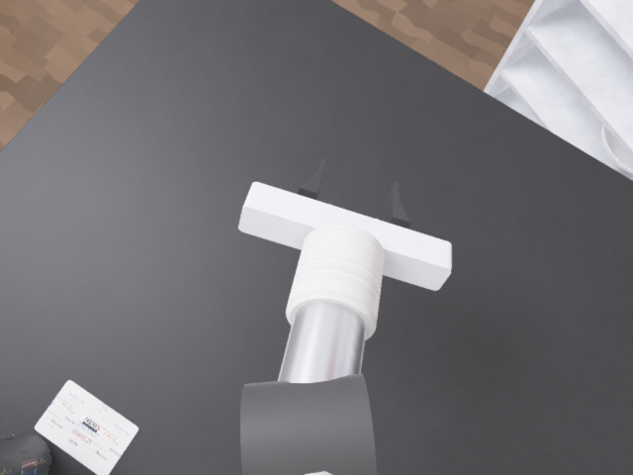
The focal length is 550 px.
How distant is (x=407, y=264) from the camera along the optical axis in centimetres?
36.7

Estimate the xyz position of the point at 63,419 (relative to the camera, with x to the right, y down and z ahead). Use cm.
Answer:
(-24.3, 17.5, 52.5)

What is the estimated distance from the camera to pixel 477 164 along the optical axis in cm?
59.6

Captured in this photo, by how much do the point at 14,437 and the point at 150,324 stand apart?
151 mm

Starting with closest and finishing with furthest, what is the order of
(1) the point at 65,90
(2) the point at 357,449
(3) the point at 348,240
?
(2) the point at 357,449
(3) the point at 348,240
(1) the point at 65,90

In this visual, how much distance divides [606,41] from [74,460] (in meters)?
1.014

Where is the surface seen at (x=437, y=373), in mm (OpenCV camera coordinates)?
(119, 134, 538)

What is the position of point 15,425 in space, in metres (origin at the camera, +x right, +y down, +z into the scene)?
(-0.289, 0.180, 0.525)

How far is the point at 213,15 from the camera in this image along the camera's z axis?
0.644 meters

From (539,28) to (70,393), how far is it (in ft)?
3.012

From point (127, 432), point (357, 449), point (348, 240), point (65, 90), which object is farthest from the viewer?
point (65, 90)

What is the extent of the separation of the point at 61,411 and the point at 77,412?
15 mm

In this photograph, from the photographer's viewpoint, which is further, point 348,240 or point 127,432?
point 127,432

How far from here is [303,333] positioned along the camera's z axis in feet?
0.985

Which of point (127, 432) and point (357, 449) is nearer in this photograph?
point (357, 449)

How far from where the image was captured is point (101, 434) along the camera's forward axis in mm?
522

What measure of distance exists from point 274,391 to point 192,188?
360 mm

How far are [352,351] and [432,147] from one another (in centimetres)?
36.0

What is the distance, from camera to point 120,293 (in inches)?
21.96

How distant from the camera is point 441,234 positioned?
57.5cm

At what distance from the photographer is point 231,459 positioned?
0.517m

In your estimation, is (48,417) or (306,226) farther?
(48,417)

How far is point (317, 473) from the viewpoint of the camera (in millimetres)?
252
